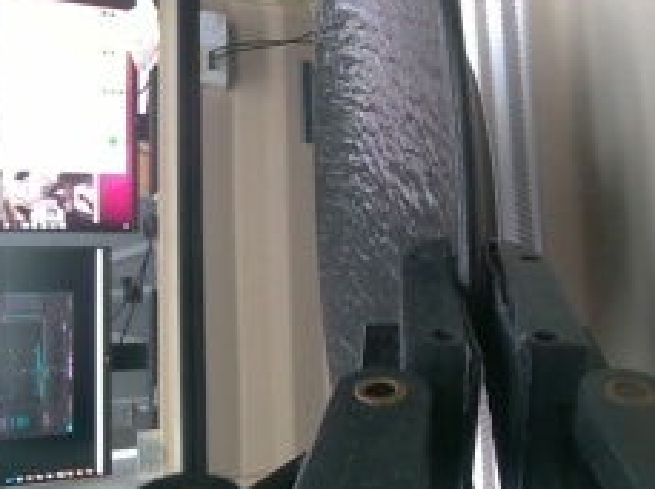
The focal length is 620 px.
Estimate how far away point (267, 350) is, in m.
1.421
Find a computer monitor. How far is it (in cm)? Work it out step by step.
Position in the image: (58, 72)
Edges: (60, 1), (60, 230)
Size in pixels = 230 − 1 = 229 px
Real size ≈ 59.9 cm
Depth = focal length × real size / size in pixels = 620 × 59.9 / 229 = 162.2 cm
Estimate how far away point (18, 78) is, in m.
1.568
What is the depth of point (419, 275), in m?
0.100
